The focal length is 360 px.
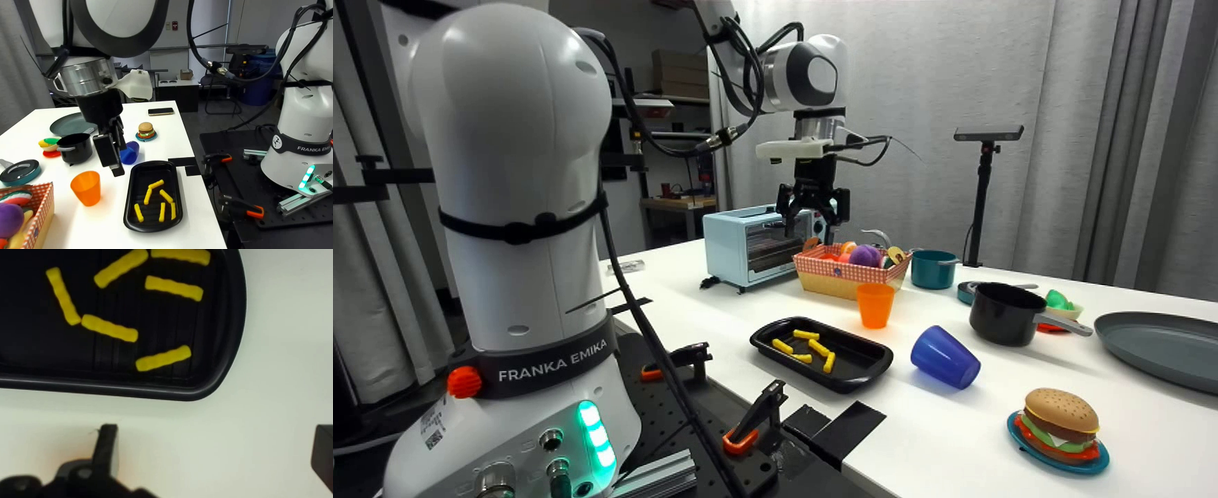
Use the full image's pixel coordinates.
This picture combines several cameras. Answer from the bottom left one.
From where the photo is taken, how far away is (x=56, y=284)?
33.0 cm

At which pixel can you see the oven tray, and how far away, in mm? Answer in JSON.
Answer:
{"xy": [24, 344], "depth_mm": 340}

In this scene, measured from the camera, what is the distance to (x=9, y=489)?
10.1 centimetres

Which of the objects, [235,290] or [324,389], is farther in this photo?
[324,389]

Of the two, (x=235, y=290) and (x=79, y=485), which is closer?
(x=79, y=485)

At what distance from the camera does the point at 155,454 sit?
36.8 cm

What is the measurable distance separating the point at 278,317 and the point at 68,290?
0.664 feet

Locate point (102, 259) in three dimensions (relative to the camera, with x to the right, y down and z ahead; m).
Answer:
(-0.060, -0.105, 0.336)

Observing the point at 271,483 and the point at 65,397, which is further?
the point at 271,483

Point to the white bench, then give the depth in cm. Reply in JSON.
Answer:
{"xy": [295, 335], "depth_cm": 36.7}

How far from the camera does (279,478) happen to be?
0.387 metres

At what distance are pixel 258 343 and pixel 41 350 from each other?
0.211m

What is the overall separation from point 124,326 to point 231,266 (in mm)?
110

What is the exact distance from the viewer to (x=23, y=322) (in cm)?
33.7

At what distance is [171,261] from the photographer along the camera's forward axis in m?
0.342

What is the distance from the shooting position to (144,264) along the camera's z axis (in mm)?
340

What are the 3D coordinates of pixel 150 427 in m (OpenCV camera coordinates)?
(-0.016, 0.055, 0.363)

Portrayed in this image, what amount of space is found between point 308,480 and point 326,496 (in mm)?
29

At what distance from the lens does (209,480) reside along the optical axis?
378 mm
